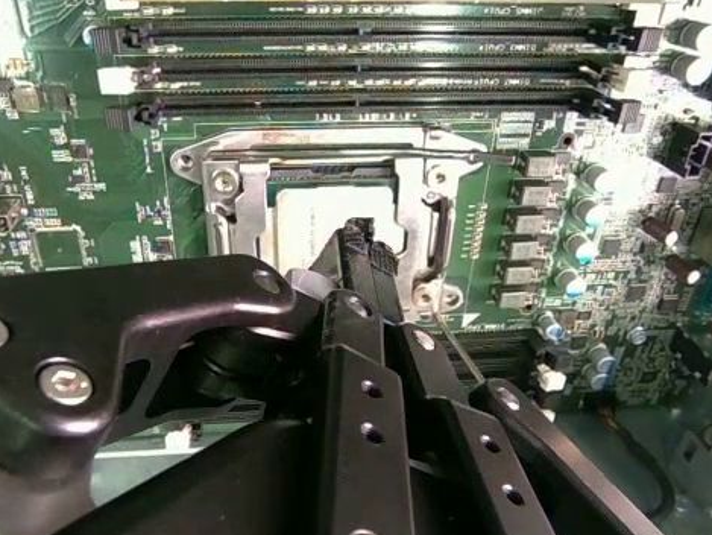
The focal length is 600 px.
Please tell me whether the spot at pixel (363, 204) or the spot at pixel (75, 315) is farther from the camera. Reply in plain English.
The spot at pixel (363, 204) is farther.
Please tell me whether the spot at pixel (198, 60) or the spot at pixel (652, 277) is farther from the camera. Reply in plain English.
The spot at pixel (652, 277) is farther.
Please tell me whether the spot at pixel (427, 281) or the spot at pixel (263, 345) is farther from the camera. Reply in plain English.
The spot at pixel (427, 281) is farther.
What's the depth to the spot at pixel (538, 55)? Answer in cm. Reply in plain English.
Somewhere near 19.0 centimeters.
